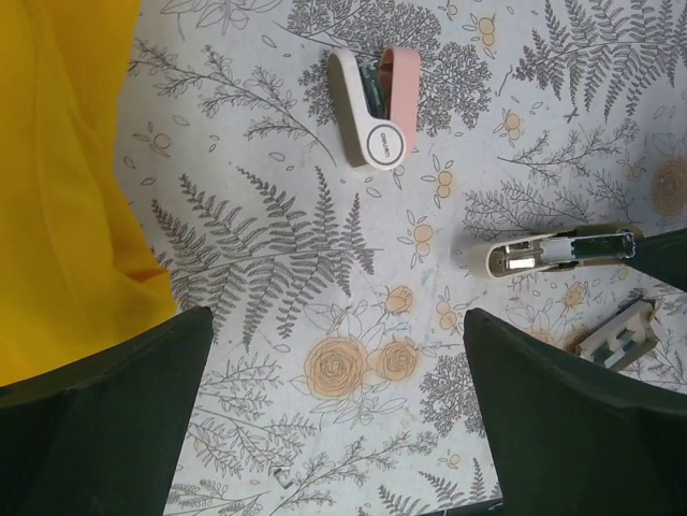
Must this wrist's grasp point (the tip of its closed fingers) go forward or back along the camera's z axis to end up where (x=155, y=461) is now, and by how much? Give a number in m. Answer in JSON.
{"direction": "back", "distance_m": 0.044}

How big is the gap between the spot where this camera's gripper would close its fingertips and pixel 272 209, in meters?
0.103

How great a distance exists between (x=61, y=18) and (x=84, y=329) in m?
0.131

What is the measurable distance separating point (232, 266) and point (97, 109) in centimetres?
9.6

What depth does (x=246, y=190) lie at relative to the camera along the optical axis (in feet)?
0.743

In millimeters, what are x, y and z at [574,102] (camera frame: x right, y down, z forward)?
(156, -109, 281)

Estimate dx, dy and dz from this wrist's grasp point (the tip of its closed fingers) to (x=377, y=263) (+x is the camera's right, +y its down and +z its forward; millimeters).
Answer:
(23, -18, 105)

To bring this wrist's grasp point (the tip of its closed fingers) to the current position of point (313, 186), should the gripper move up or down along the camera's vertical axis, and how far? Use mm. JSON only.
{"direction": "up", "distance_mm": 62}

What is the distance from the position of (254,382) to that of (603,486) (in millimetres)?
199

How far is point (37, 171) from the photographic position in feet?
0.444

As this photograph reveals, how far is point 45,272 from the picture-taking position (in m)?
0.132

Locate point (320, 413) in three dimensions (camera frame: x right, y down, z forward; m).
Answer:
(-0.016, 0.092, 0.257)

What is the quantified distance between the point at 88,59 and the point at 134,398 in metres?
0.155

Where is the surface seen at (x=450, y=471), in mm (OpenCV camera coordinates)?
(74, 146, 292)

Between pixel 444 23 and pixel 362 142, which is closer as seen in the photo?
pixel 362 142

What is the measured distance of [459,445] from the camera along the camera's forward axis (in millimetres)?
292

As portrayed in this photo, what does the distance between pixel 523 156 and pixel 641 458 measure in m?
0.246

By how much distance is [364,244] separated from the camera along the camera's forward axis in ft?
0.821

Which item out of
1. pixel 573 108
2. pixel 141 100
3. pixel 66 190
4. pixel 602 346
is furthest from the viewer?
pixel 602 346

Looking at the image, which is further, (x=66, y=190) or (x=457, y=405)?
(x=457, y=405)

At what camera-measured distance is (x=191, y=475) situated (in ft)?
0.784

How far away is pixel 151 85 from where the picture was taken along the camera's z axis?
0.206m

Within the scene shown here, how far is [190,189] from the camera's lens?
218 mm

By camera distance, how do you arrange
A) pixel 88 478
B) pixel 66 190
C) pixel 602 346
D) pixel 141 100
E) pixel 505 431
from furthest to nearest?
1. pixel 602 346
2. pixel 141 100
3. pixel 66 190
4. pixel 505 431
5. pixel 88 478

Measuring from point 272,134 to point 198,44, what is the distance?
0.056 meters

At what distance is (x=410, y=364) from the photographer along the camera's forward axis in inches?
10.67
